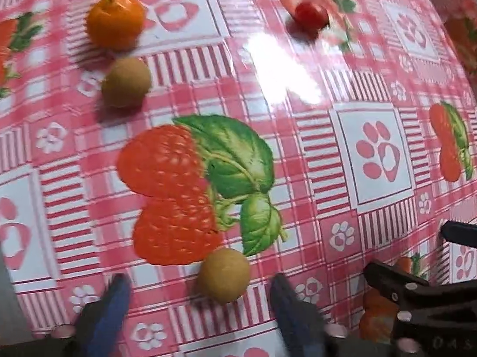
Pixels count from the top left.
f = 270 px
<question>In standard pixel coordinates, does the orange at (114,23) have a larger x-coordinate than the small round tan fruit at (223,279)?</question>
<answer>No.</answer>
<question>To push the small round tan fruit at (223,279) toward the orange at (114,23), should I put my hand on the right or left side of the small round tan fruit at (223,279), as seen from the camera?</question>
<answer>Right.</answer>
